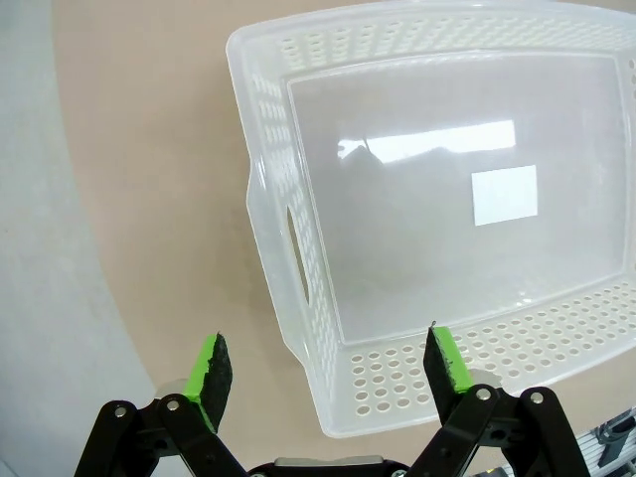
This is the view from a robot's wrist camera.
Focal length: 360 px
Input: Calculate the distance from the point at (589, 448) to the basket seen at (266, 119). (in cm) No need to be exact.
Output: Looks like 86 cm.
Input: Where along the depth axis is the basket seen at (266, 119), counting from the camera in cm? No need to be exact.
Output: Approximately 15 cm.
Input: Say how much deeper the point at (566, 411) sits than the point at (273, 130). (in cm) No need to be exact.
Output: Depth difference is 12 cm.
Input: How far away from the viewer does the point at (349, 132) sit in cm? No need to be exact.
Output: Depth: 21 cm.
Input: Estimate the distance that separates the point at (326, 276) and the point at (355, 216). (in cm) No need to be exact.
Output: My estimate is 4 cm.
